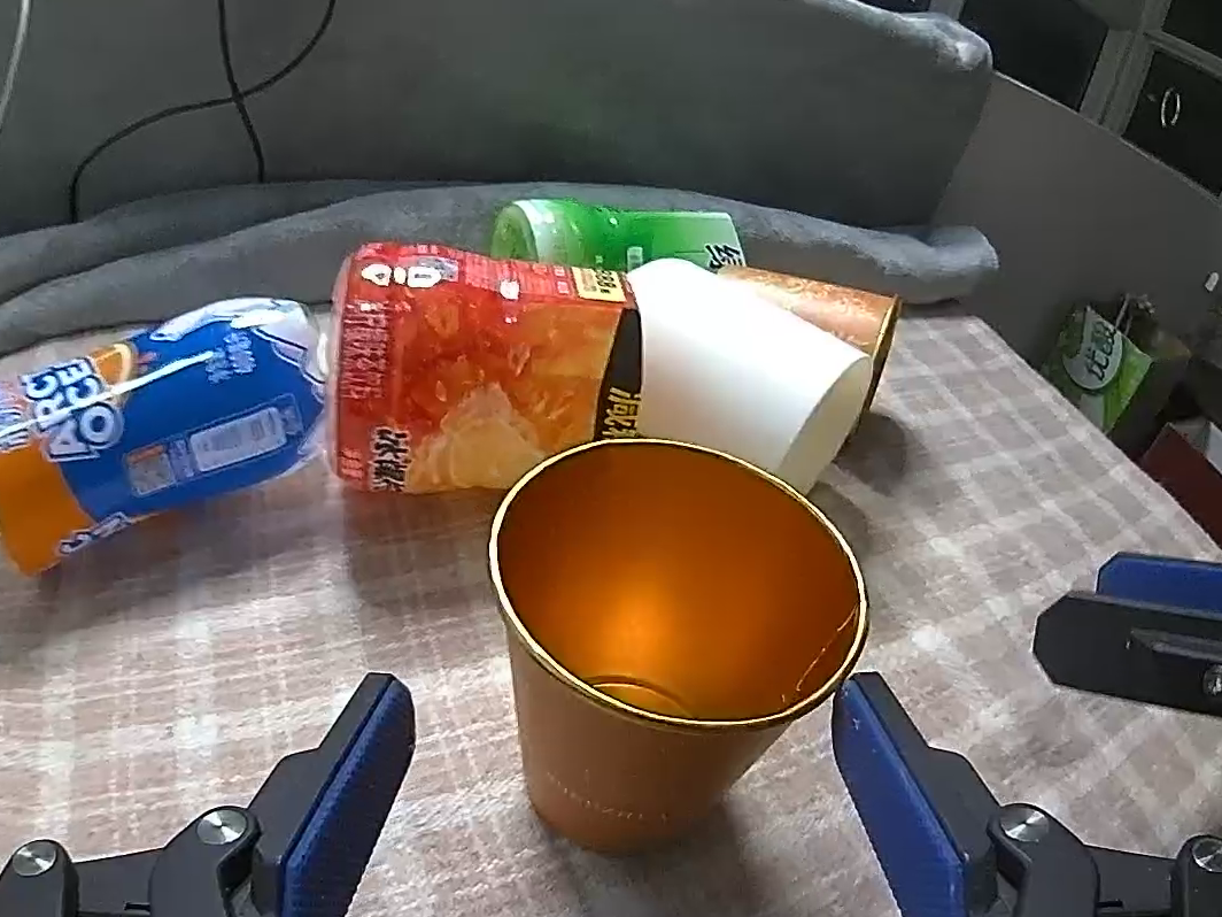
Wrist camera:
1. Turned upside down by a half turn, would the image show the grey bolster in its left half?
no
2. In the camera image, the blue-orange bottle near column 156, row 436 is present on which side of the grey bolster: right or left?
left
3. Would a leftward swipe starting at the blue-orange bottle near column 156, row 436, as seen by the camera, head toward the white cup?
no
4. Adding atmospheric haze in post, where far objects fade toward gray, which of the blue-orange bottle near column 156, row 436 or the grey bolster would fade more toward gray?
the grey bolster
